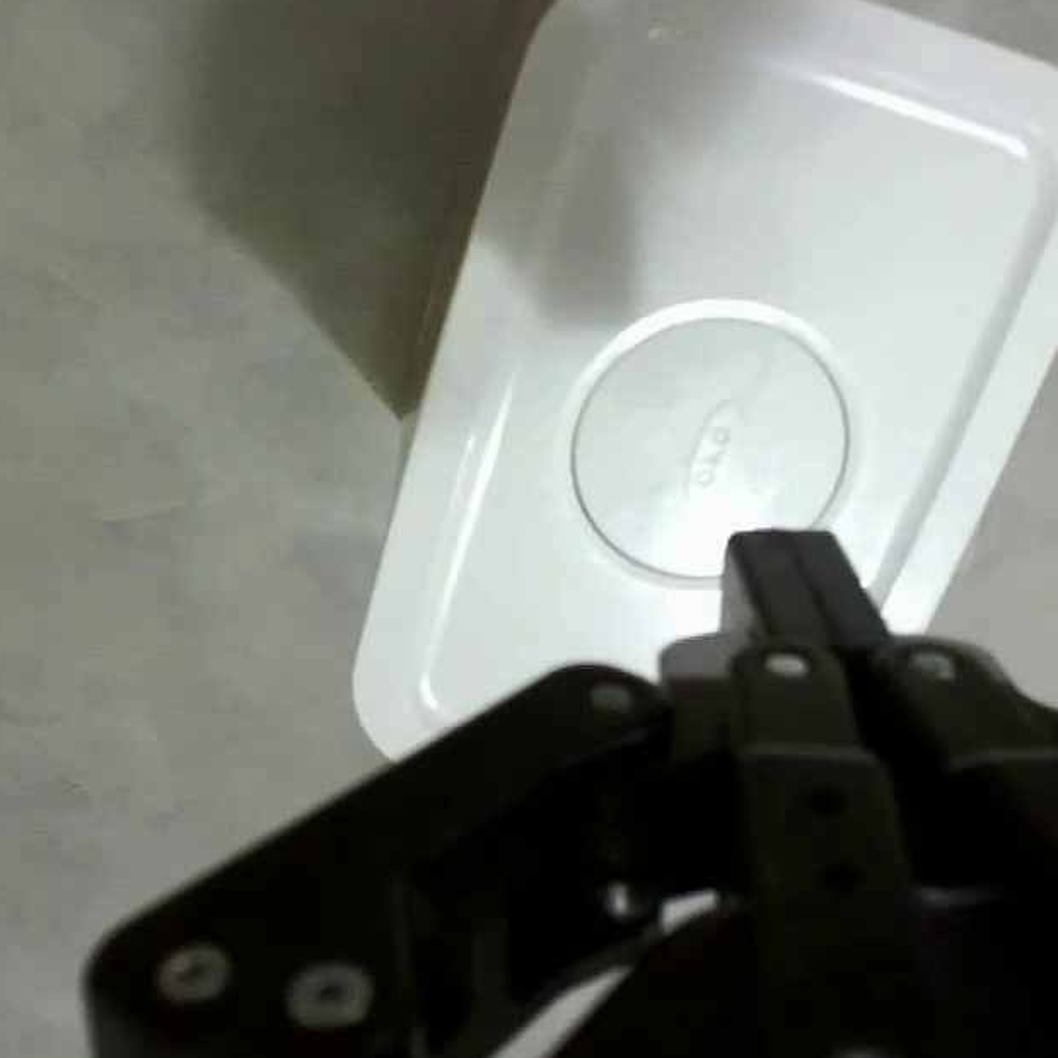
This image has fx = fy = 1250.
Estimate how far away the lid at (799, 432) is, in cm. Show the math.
Physical size: about 10.4 cm
Endpoints: (446, 318), (990, 495)
Size in pixels = sqrt((990 - 446)^2 + (495 - 318)^2) = 572 px
Distance = focal length * physical size / size in pixels = 1250 * 10.4 / 572 = 22.7 cm
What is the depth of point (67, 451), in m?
0.386
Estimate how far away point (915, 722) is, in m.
0.118
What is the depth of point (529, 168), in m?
0.198
